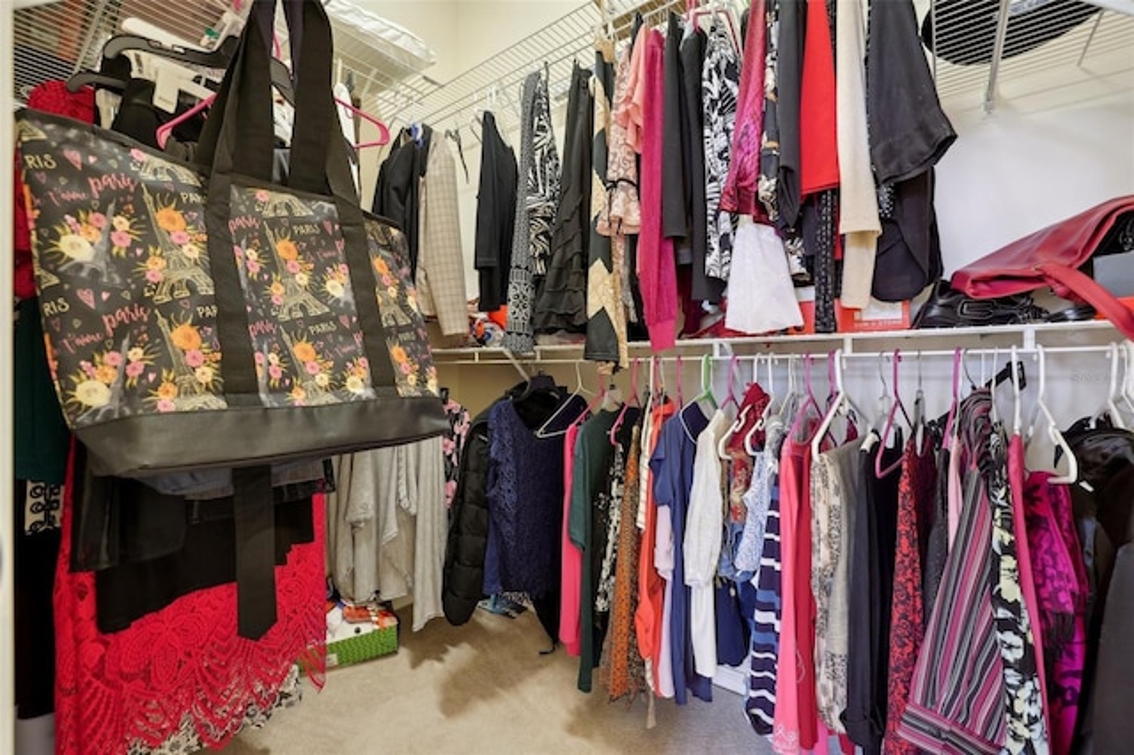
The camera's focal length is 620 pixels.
> distance from the teal garment seen at (582,521) to the gray garment seen at (838,582)?
2.1 ft
> What is the distance between the camera and the gray garment seen at (838,582)?
4.2 ft
> Is the teal garment seen at (582,521) in excess of 3.5 ft from the lens? Write 1 for yes and 0 for no.
1
> Tell me the distance between the camera and point (711,605).
4.7 ft
> Do you think point (275,259) or point (963,229) is closer to the camera?
Point (275,259)
> camera to point (592,596) distance pls
5.3 ft
> In the actual world, point (592,596) is how far from point (275,259)?
3.8 ft
